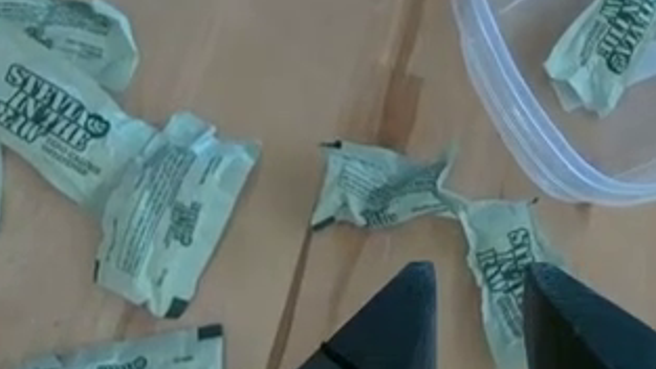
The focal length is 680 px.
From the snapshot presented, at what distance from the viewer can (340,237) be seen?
0.210 m

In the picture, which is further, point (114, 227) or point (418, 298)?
point (114, 227)

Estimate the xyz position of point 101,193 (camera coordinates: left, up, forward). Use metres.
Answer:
(0.063, -0.003, 0.206)

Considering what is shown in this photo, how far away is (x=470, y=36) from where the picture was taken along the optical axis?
183 millimetres

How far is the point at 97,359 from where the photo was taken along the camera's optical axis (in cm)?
19.6

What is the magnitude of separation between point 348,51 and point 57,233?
103mm

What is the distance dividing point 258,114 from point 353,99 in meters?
0.030

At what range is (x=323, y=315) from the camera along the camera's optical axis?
205 mm

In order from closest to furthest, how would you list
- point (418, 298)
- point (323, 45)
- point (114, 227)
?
point (418, 298), point (114, 227), point (323, 45)

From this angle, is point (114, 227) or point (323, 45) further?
point (323, 45)

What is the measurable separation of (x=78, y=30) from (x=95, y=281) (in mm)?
74

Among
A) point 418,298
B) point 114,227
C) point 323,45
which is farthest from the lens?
point 323,45

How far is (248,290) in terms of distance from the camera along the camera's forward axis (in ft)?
0.675

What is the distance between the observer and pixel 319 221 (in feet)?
0.679

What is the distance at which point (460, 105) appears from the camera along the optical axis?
0.730 ft

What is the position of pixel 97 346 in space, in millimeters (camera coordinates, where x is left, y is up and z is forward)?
(63, -45, 200)

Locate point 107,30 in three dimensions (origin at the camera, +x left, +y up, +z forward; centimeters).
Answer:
(6.5, 4.6, 21.7)

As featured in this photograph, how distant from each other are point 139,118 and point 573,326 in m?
0.165

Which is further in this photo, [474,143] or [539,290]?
[474,143]

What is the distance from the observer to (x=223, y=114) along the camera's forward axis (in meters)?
0.218

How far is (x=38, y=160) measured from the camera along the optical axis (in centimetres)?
20.6

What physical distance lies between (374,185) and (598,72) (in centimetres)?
8.8

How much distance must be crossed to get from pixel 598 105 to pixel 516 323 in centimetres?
8.0
